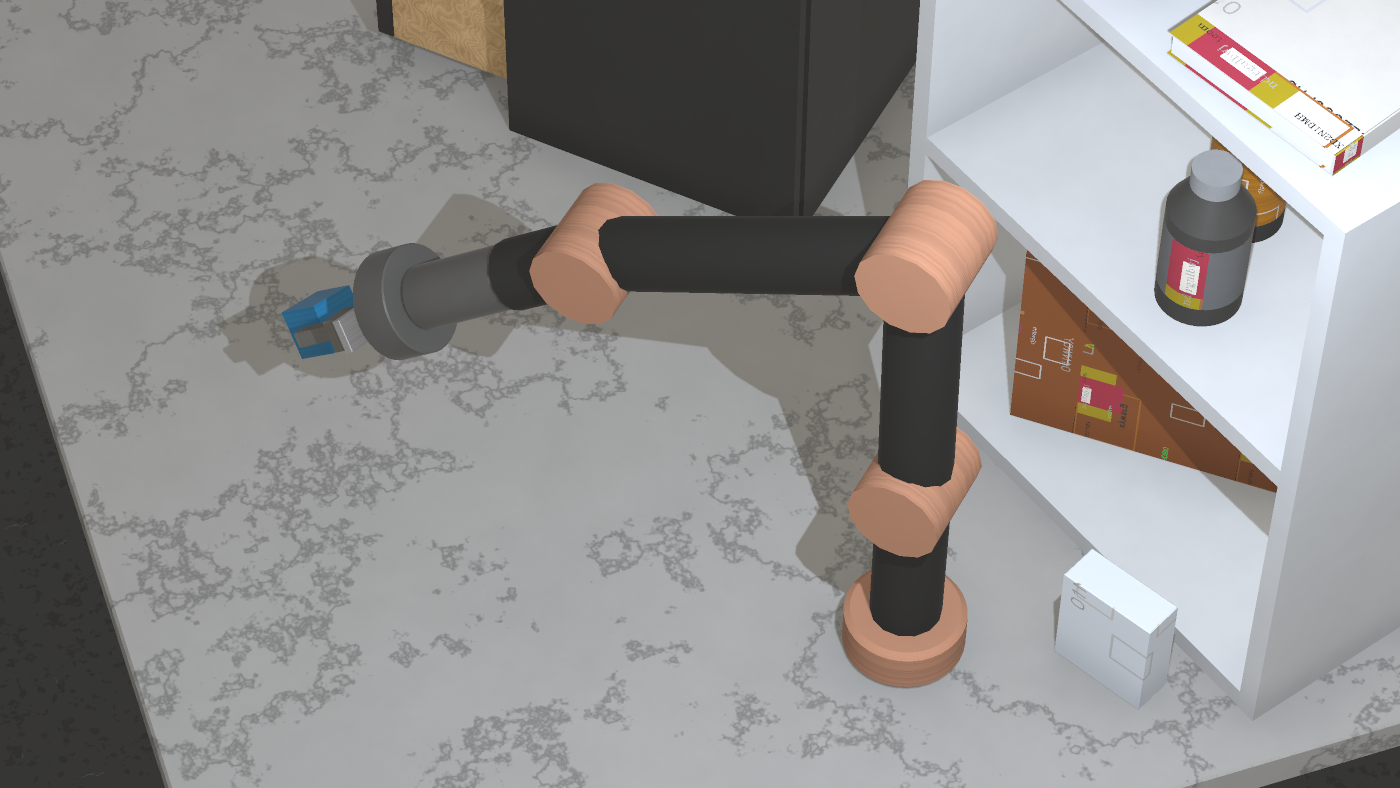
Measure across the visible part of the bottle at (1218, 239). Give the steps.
True size ≈ 5.2 cm
Opposite edges: (1162, 230), (1250, 245)
Apparent size = sqrt((1250 - 1162)^2 + (245 - 230)^2) = 89 px
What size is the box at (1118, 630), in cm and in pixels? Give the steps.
True size ≈ 8.2 cm
Opposite edges: (1062, 591), (1168, 665)
Apparent size = sqrt((1168 - 1062)^2 + (665 - 591)^2) = 129 px
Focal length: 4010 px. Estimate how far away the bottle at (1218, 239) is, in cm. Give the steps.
Depth = focal length * true size / apparent size = 4010 * 5.2 / 89 = 234.3 cm
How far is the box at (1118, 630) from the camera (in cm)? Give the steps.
Depth = focal length * true size / apparent size = 4010 * 8.2 / 129 = 254.9 cm
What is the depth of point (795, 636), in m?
2.56
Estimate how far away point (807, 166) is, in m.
2.74
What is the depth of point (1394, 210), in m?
2.19
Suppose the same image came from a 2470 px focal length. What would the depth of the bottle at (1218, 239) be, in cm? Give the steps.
Depth = focal length * true size / apparent size = 2470 * 5.2 / 89 = 144.3 cm
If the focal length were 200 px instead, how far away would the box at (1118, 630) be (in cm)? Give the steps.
Depth = focal length * true size / apparent size = 200 * 8.2 / 129 = 12.7 cm
